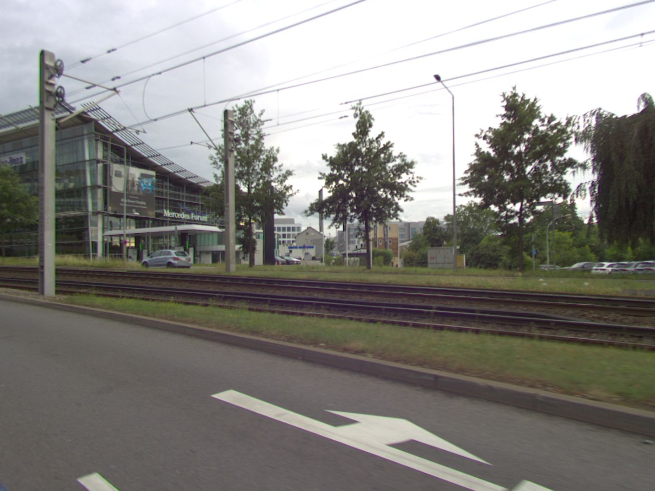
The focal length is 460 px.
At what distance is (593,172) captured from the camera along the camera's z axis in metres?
26.6

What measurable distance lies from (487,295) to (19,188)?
58.1m

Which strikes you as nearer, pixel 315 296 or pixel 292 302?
pixel 292 302

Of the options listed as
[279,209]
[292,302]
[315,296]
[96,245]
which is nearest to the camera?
[292,302]

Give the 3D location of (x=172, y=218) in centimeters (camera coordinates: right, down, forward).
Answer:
(-2650, -460, 7905)

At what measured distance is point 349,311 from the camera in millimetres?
11335

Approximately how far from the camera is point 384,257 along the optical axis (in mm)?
62763

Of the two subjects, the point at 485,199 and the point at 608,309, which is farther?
the point at 485,199

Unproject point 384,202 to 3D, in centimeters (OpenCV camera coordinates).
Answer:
(368, -268, 2934)

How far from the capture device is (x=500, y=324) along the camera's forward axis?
919 cm

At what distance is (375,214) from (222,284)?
1754cm

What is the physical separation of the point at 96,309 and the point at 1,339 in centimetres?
306

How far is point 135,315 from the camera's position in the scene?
969 centimetres

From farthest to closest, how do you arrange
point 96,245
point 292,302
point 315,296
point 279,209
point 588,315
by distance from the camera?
point 96,245
point 279,209
point 315,296
point 292,302
point 588,315

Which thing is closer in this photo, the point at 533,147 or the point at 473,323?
the point at 473,323

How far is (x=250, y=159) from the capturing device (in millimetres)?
35021

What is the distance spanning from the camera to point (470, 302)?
37.2 feet

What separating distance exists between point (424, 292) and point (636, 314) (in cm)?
569

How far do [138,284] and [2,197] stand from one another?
44893mm

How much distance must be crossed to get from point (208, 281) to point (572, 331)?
47.9 ft

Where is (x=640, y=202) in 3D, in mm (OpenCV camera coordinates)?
(16259, -2186, 23265)

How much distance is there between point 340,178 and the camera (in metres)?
30.8

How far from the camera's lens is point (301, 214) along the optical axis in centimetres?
3264
